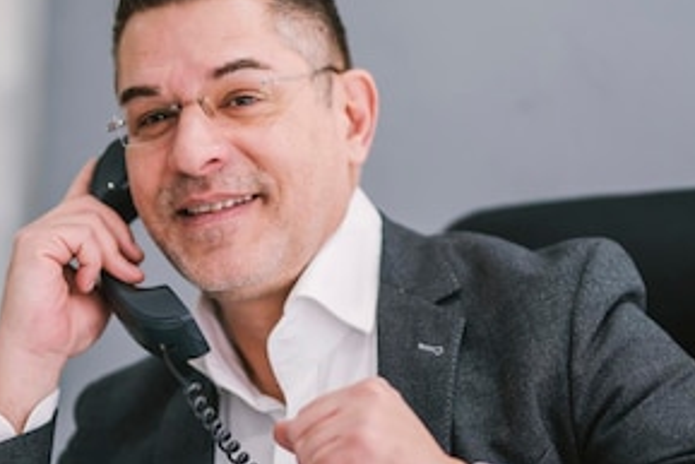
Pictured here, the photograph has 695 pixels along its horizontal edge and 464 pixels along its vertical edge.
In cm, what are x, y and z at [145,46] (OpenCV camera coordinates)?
(-22, -20, 136)

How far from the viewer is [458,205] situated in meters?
1.81

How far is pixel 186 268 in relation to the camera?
1.36 m

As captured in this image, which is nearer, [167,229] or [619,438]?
[619,438]

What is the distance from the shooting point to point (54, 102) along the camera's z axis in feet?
6.59

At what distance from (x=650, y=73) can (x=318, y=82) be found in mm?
537

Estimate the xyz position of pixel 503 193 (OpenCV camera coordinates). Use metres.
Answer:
(0.22, -0.05, 1.80)

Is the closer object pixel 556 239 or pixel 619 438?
pixel 619 438

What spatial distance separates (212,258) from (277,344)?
0.38 ft

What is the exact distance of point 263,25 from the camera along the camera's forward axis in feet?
4.46

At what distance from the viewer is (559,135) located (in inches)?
69.2

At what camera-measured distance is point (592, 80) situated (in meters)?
1.74

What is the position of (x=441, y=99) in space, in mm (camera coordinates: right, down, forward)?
(129, -184, 1785)

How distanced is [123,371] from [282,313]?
0.83 feet

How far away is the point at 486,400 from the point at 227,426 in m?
0.32

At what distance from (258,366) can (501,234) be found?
0.31m

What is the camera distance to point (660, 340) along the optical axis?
1.19 metres

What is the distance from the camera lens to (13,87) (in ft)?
11.2

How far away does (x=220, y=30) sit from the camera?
1337 millimetres

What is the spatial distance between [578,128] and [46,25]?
870 mm
